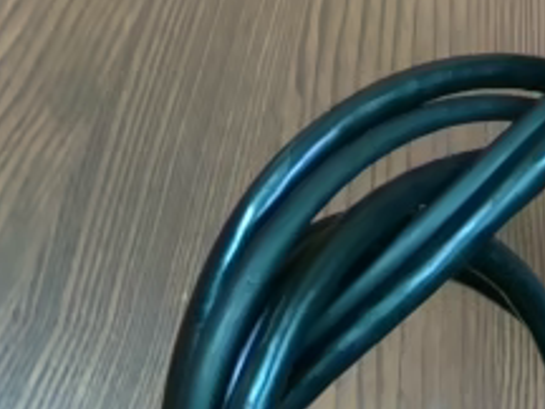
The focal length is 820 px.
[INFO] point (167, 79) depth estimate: 43 cm
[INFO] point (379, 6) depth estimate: 49 cm
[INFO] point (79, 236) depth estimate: 37 cm
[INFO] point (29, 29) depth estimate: 44 cm
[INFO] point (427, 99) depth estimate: 11 cm
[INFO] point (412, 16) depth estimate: 49 cm
